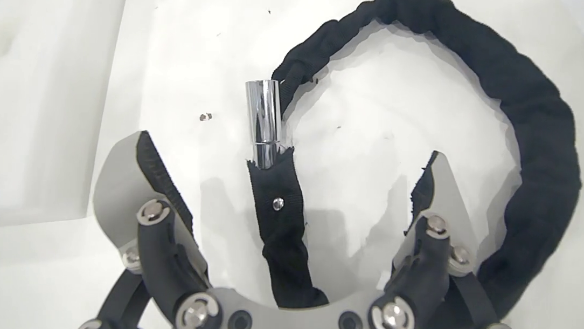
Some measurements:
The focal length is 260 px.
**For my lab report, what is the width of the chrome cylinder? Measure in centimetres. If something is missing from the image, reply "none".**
1.8

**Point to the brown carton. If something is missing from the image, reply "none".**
none

